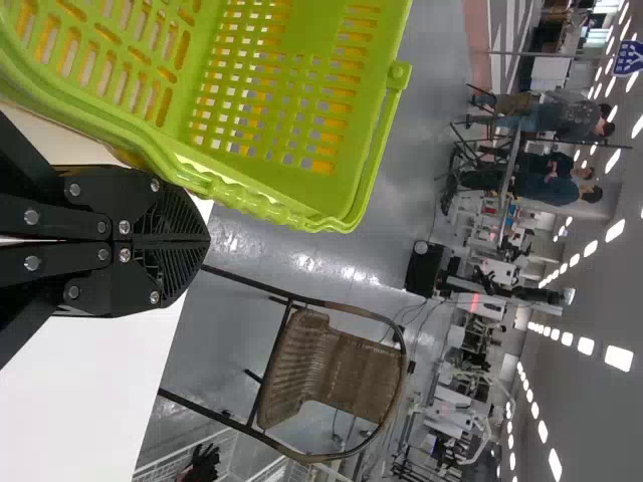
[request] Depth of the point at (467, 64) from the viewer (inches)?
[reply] It's 180.2 inches away.
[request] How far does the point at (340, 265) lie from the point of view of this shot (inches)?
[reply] 104.2 inches or so.
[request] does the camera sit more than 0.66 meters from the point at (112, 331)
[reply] No
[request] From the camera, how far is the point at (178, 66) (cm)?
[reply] Close to 35.6 centimeters.
